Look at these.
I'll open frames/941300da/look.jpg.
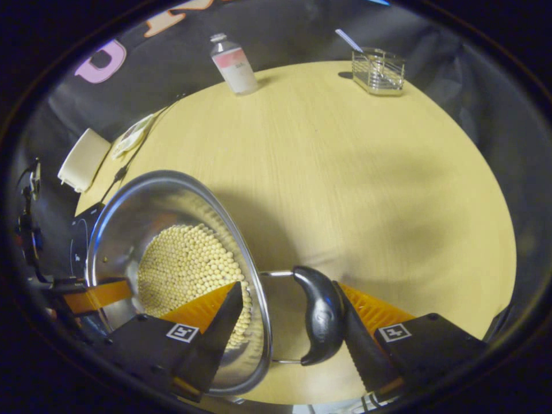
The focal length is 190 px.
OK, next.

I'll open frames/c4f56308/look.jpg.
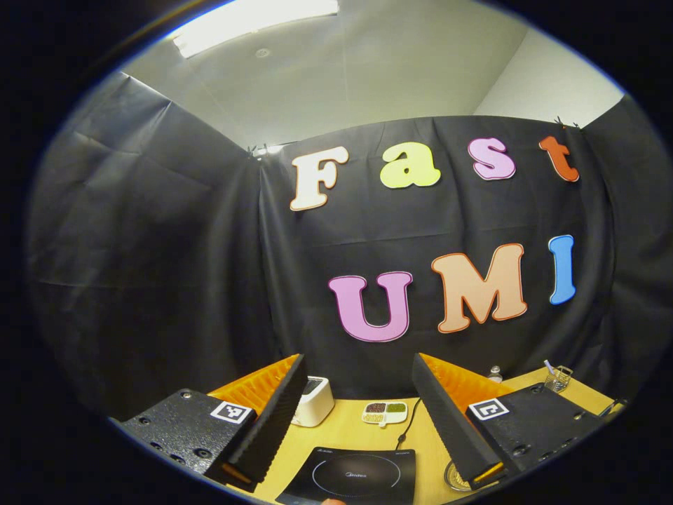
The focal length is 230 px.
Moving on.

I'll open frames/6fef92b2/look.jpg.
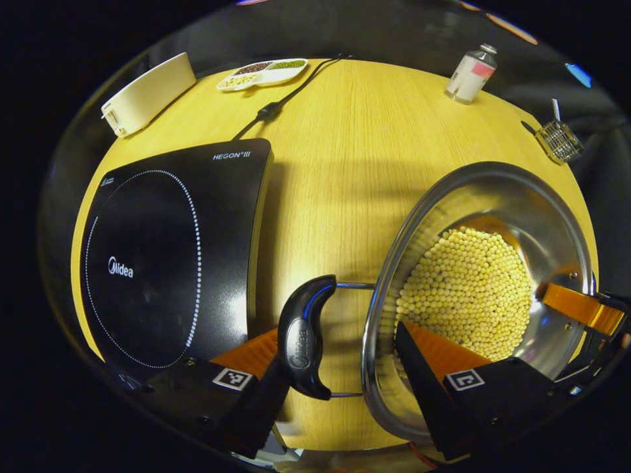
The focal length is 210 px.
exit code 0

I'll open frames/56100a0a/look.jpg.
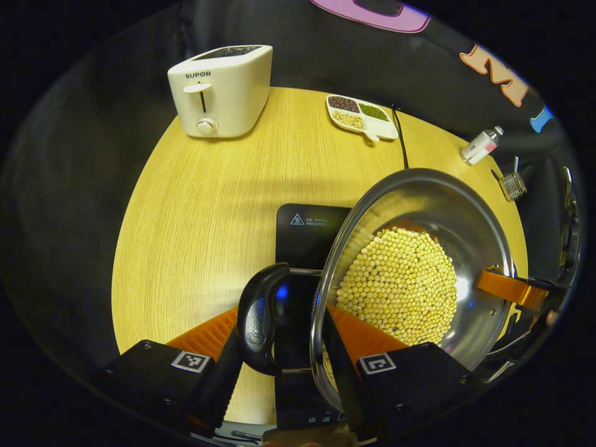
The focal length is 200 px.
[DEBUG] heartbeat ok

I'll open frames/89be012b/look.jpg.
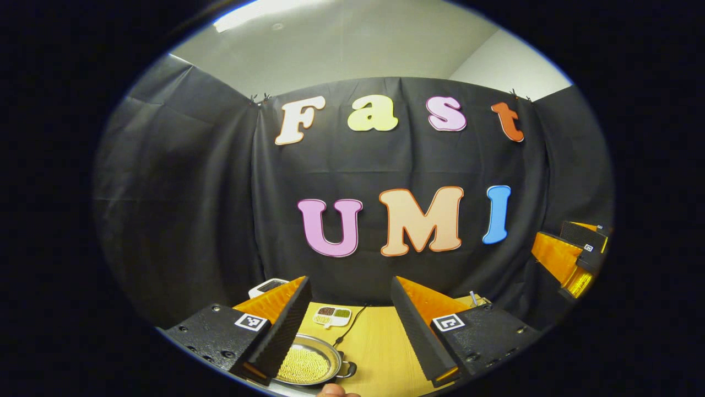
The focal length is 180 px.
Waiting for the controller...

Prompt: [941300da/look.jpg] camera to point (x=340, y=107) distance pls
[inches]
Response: 9.8 in

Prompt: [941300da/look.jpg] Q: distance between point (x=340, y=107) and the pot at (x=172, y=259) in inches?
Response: 13.9 in

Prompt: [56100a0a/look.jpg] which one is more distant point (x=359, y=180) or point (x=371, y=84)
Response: Point (x=371, y=84)

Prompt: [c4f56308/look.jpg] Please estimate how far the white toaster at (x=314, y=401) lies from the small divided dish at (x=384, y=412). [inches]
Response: 9.7 in

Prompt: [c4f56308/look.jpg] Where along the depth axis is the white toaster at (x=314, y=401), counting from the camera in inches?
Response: 20.9 in

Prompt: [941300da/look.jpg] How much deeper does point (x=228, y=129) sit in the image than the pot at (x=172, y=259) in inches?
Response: 3.4 in

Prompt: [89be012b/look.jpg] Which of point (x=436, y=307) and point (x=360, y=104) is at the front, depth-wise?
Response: Point (x=436, y=307)

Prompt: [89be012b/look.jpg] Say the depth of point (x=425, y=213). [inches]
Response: 23.3 in

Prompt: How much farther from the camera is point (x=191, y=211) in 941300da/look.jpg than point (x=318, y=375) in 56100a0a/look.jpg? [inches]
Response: 4.2 in

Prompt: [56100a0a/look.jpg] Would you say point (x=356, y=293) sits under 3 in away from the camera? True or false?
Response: False

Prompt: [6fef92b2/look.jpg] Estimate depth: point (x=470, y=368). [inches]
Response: 2.3 in

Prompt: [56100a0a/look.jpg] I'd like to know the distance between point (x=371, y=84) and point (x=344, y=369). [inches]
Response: 20.9 in

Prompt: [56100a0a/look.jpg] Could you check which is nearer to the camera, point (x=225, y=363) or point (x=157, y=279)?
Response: Point (x=225, y=363)

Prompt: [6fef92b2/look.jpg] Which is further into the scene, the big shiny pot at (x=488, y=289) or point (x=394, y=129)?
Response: Point (x=394, y=129)

